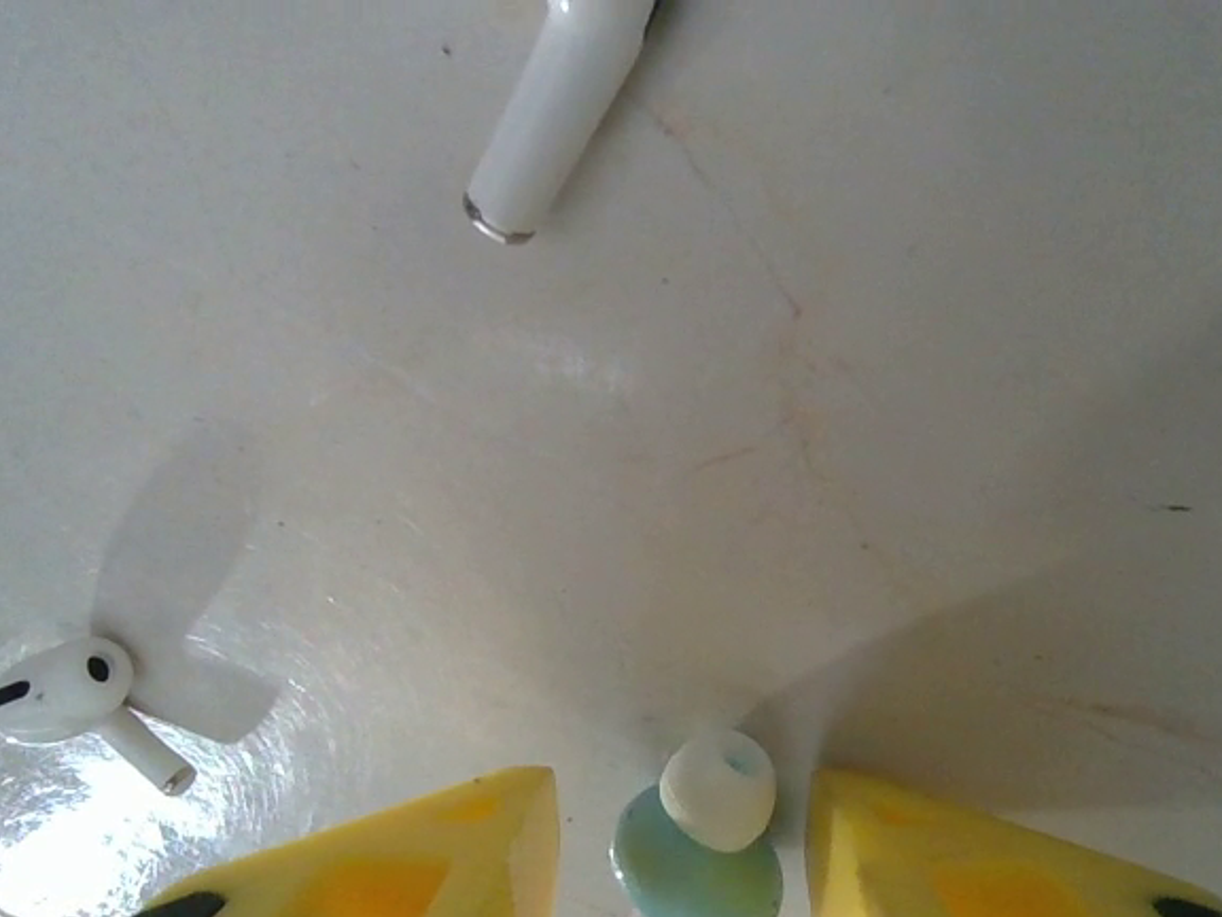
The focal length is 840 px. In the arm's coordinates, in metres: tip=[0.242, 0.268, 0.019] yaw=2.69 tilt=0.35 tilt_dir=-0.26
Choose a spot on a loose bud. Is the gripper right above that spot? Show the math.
Loose bud: at (720, 792)
Going straight down, the gripper lands at: (682, 807)
Gap right in the image ≈ 0.005 m
Gap up in the image ≈ 0.006 m
Image right, in the arm's axes = (cos(yaw), sin(yaw)) = (cos(2.69), sin(2.69)) = (-0.900, 0.436)
Image up, in the arm's axes = (-sin(yaw), cos(yaw)) = (-0.436, -0.900)
Move = gap right × image right + gap up × image up = 0.005 × (-0.900, 0.436) + 0.006 × (-0.436, -0.900) = (-0.007, -0.003) m
Goal = tip + move = (0.242, 0.268) + (-0.007, -0.003) = (0.235, 0.265) m
Length of the move = √((-0.007)² + (-0.003)²) = 0.008 m
Lined up (within 0.02 m)? 0.008 < 0.02, so yes
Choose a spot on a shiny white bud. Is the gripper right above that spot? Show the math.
Shiny white bud: at (71, 697)
Going straight down, the gripper lands at: (682, 807)
Gap right in the image ≈ -0.100 m
Gap up in the image ≈ -0.014 m (as if seen from straight overhead; perspective puts the point's pixel above the landing spot)
Image right, in the arm's axes = (cos(yaw), sin(yaw)) = (cos(2.69), sin(2.69)) = (-0.900, 0.436)
Image up, in the arm's axes = (-sin(yaw), cos(yaw)) = (-0.436, -0.900)
Move = gap right × image right + gap up × image up = -0.100 × (-0.900, 0.436) + (-0.014) × (-0.436, -0.900) = (0.096, -0.031) m
Goal = tip + move = (0.242, 0.268) + (0.096, -0.031) = (0.338, 0.237) m
Length of the move = √(0.096² + (-0.031)²) = 0.101 m
Lined up (within 0.02 m)? 0.101 ≥ 0.02, so no
